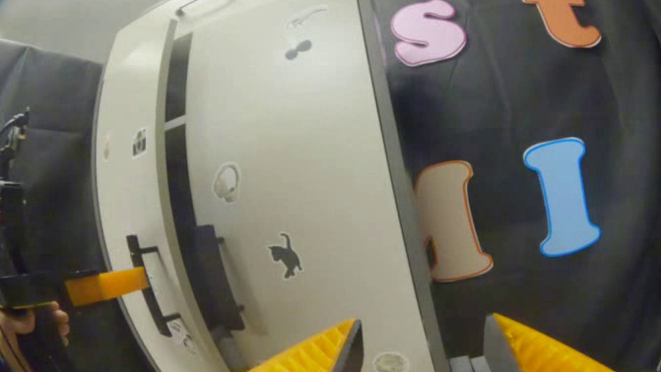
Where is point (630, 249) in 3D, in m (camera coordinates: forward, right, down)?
(0.448, 0.653, 0.167)

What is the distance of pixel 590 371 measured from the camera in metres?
0.06

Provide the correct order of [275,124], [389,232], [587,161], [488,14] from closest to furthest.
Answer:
[389,232] < [275,124] < [587,161] < [488,14]

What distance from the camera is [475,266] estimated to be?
0.65 meters

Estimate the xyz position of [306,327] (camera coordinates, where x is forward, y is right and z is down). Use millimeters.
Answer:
(376, -41, 206)

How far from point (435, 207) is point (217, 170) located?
484 mm

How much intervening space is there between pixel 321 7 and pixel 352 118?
209 millimetres

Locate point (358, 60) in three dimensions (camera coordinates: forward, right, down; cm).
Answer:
(36.2, 2.6, -17.6)

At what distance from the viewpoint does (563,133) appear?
0.54 metres

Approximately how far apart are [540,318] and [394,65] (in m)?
0.84

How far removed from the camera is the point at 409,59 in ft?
2.43

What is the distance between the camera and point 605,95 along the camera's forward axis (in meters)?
0.48

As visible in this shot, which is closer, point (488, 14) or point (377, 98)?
point (377, 98)

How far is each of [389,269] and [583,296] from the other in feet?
1.93

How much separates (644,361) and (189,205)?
121.9 centimetres

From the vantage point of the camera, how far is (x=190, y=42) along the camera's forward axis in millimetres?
469

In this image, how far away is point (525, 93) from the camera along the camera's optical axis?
1.953 feet

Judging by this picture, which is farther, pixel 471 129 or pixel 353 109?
pixel 471 129

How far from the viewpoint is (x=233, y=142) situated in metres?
0.42

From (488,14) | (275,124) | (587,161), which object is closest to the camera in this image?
(275,124)

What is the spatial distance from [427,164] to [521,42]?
0.44 metres

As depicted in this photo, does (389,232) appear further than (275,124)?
No

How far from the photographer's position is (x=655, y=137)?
40.3 cm
